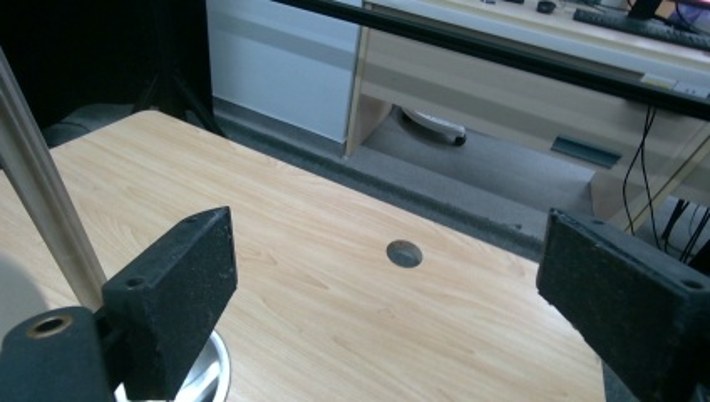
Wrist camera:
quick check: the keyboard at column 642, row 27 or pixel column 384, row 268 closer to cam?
Pixel column 384, row 268.
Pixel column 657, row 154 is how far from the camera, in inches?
47.8 in.
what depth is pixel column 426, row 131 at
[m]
2.051 m.
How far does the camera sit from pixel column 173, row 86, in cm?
152.9 cm.
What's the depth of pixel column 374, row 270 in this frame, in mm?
462 mm.
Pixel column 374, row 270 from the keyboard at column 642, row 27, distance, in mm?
1366 mm.
